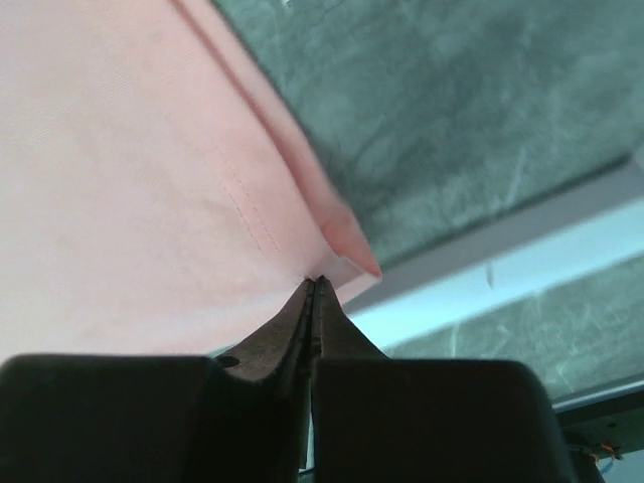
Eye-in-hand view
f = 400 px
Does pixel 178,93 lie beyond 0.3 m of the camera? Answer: nope
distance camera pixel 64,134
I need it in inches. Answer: 5.3 in
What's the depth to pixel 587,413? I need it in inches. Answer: 10.4 in
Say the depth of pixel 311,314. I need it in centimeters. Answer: 10.9 cm
